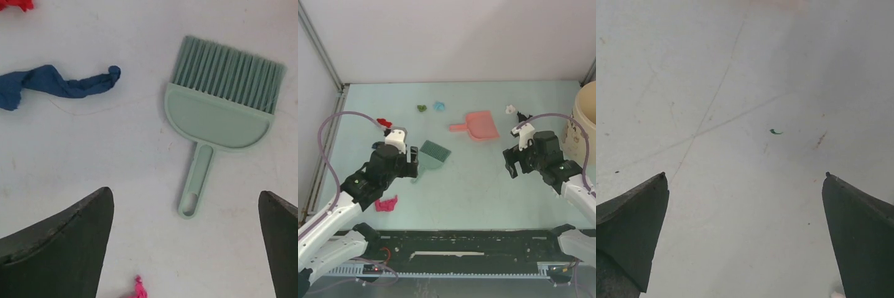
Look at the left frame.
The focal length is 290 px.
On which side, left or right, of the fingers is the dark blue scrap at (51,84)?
Left

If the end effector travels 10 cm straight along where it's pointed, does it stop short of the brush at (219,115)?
Yes

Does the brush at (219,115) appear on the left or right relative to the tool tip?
Right

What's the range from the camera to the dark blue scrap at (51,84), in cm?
30.2 cm

